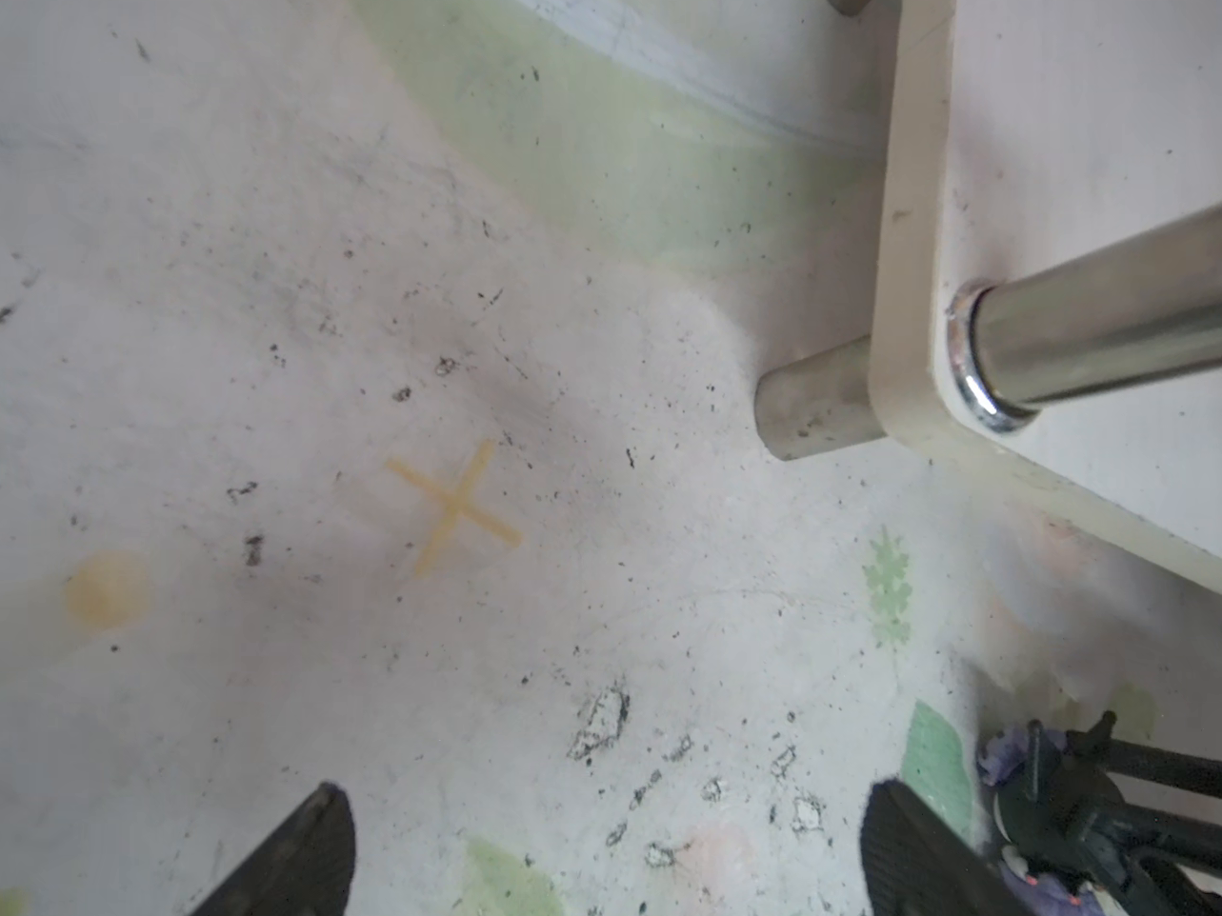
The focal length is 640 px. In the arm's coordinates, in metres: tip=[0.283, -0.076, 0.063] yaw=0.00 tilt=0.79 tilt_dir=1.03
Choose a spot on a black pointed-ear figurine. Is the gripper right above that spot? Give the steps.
Black pointed-ear figurine: pixel (1029, 801)
Where the gripper would land: (495, 753)
Error right in the image ≈ 0.165 m
Error up in the image ≈ -0.029 m
Image right, in the arm's axes = (cos(yaw), sin(yaw)) = (cos(0.00), sin(0.00)) = (1.000, 0.000)
Image up, in the arm's axes = (-sin(yaw), cos(yaw)) = (0.000, 1.000)
Move = error right * image right + error up * image up = 0.165 * (1.000, 0.000) + (-0.029) * (0.000, 1.000) = (0.165, -0.029) m
Target = tip + move = (0.283, -0.076) + (0.165, -0.029) = (0.448, -0.105) m
Distance to move = sqrt(0.165^2 + (-0.029)^2) = 0.168 m
Lined up (within 0.02 m)? 0.168 >= 0.02, so no
